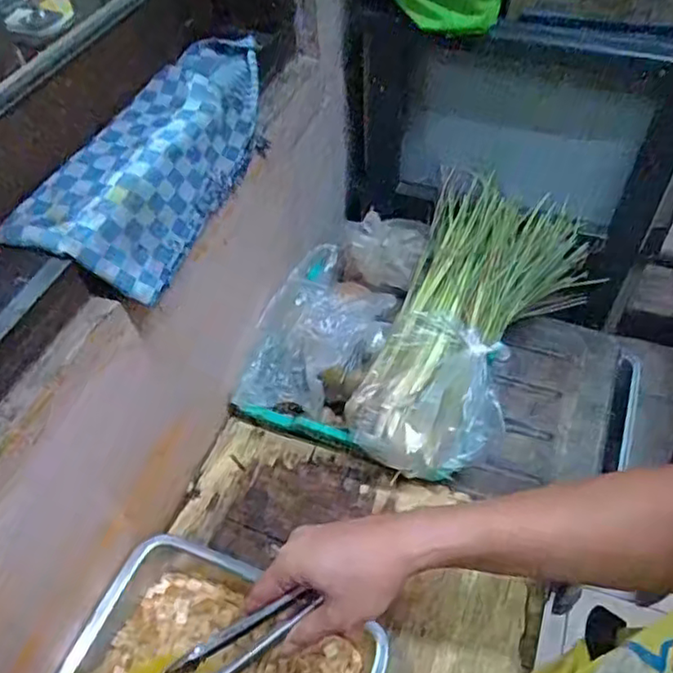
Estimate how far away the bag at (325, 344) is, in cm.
87.6
